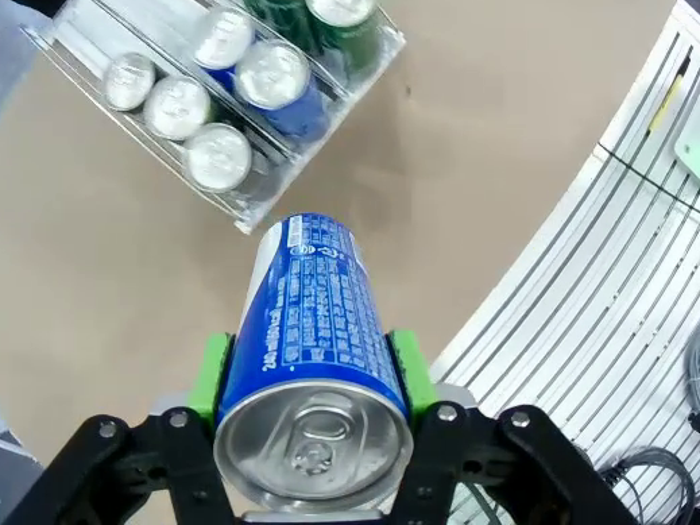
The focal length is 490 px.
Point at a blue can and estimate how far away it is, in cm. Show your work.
Pixel: (274, 73)
Edges: (266, 116), (308, 65)
Span in pixels = sqrt((308 - 266)^2 + (116 - 65)^2) = 66 px
Actual span: about 4.7 cm
Distance from the camera = focal length * actual span / span in pixels = 490 * 4.7 / 66 = 34.9 cm
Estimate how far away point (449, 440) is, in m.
0.093
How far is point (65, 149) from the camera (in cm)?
51.6
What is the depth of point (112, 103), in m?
0.376
